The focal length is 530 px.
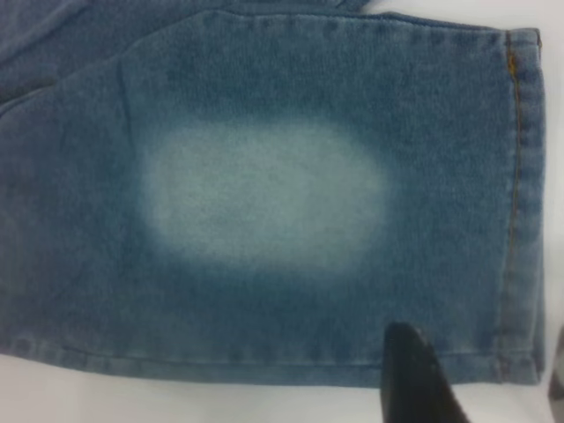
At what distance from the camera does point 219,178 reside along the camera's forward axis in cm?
33.4

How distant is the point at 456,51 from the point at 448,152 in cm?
5.7

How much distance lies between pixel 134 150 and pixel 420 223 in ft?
0.628

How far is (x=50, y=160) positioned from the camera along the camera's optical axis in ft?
1.278

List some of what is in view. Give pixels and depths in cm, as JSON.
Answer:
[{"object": "leg", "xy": [263, 204], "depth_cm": 32.3}]

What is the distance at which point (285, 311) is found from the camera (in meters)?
0.316

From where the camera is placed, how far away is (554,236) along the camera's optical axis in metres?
0.278

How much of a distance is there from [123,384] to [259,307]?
0.117 m

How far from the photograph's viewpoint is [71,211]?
14.90 inches

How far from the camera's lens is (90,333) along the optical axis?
14.42 inches

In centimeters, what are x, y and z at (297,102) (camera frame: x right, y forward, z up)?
(1.2, 32.0, 6.8)

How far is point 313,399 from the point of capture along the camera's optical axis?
315mm

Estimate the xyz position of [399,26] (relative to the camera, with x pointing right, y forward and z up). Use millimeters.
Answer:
(70, 309, 109)

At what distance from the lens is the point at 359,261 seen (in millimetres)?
303

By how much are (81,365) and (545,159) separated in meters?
0.318
